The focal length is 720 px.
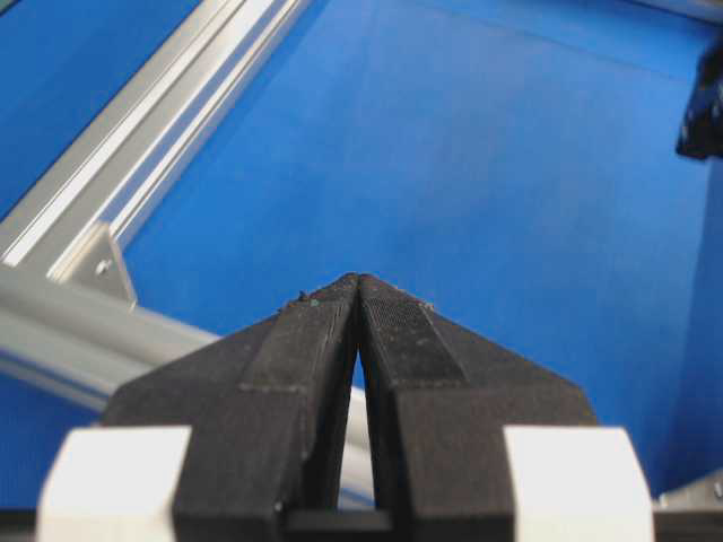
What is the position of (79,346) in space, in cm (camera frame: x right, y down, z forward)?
(-8.8, 2.6, 23.4)

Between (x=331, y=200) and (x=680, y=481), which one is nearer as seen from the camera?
(x=680, y=481)

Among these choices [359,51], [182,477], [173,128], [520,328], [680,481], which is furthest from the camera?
[359,51]

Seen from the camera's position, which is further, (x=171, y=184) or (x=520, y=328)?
(x=171, y=184)

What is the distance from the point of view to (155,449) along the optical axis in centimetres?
6.7

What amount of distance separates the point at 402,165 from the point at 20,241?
6.15 inches

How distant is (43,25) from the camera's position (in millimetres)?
359

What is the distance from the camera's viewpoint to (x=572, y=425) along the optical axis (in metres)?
0.070

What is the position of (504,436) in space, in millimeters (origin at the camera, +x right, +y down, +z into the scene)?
(15, 16, 69)

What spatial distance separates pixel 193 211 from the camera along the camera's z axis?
11.57 inches

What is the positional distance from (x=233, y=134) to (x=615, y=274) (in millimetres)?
173

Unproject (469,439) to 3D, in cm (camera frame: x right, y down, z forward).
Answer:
(1.1, 1.6, 6.8)

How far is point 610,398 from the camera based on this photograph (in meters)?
0.253

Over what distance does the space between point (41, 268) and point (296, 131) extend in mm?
126

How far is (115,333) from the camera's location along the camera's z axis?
0.237 metres

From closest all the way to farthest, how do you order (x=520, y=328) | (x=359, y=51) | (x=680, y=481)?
(x=680, y=481) < (x=520, y=328) < (x=359, y=51)

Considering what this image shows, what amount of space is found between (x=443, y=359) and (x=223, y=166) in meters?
0.236

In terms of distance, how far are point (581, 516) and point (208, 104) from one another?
0.940ft

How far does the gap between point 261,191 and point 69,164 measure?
0.077m

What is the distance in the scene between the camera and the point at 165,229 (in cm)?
28.8

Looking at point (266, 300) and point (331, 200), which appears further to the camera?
point (331, 200)

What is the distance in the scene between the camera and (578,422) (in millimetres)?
70

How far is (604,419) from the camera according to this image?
0.248m
